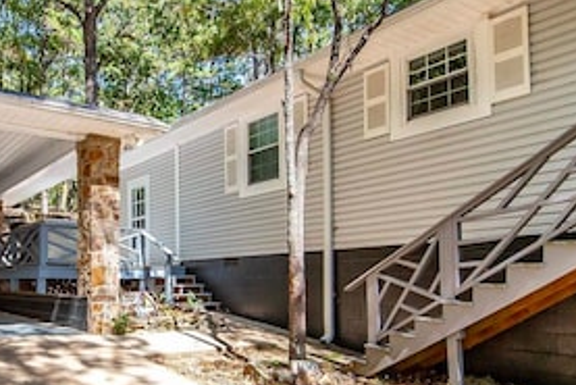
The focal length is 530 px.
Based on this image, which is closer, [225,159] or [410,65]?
[410,65]

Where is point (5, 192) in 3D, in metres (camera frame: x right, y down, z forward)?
(-5.89, -0.07, 10.07)

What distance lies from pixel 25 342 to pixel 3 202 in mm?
6558

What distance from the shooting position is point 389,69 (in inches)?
308

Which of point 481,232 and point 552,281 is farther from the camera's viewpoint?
point 481,232

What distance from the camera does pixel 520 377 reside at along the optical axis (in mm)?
5933

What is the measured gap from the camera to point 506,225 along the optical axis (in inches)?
258

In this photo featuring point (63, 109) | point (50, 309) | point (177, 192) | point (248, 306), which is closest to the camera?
point (63, 109)

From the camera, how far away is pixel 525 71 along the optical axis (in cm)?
675

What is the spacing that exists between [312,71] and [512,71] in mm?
2422

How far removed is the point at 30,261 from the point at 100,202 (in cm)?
330

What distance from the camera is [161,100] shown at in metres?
18.3

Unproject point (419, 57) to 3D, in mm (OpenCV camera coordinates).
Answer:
(1480, -1620, 7660)

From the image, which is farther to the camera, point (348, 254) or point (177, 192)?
point (177, 192)

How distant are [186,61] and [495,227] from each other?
1381 centimetres

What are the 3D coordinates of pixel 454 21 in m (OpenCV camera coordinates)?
(1.73, -1.87, 7.15)

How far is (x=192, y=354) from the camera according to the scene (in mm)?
5571

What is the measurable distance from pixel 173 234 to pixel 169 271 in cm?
183

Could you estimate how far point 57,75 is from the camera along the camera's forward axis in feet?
58.6

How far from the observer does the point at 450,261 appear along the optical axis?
5657 mm

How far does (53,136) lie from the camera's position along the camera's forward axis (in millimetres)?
6431

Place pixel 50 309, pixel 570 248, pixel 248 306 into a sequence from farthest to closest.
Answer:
pixel 248 306
pixel 50 309
pixel 570 248

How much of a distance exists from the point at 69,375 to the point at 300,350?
2.23 metres
